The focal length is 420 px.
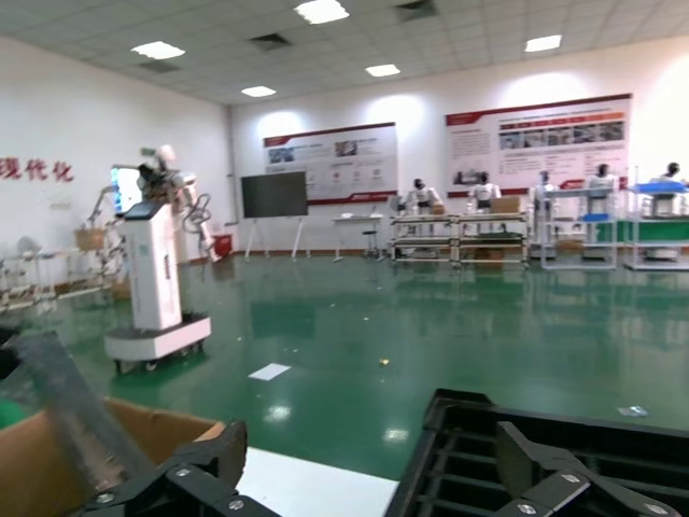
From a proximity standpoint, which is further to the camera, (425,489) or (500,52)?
(500,52)

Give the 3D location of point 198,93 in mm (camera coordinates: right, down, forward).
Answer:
(-2776, -3149, 7861)

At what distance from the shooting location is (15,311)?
4807 millimetres

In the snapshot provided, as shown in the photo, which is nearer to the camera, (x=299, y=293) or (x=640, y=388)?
(x=640, y=388)

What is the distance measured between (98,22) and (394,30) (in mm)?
3775

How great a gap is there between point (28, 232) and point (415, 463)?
6.703 m

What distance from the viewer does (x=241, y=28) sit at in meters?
5.530

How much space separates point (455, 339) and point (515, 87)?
5.139 meters

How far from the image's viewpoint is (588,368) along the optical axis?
267.5cm

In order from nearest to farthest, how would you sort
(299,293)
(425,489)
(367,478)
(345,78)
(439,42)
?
(425,489) < (367,478) < (299,293) < (439,42) < (345,78)

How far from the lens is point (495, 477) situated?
0.418 metres

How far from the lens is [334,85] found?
7.730m

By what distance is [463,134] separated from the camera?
707.9 cm

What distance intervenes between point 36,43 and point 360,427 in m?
6.747

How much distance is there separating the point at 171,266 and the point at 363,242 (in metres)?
4.860

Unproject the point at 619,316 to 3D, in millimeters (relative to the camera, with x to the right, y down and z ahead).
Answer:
(2391, 481, 3663)

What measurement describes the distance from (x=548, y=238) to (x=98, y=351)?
581.1 cm

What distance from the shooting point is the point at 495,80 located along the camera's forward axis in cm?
683.3

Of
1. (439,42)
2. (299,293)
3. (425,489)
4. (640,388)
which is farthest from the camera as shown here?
(439,42)

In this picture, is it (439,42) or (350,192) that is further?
(350,192)

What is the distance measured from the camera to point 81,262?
5657 mm

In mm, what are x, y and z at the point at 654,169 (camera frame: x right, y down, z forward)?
(4389, -1308, 5960)

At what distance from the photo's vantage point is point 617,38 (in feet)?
19.376
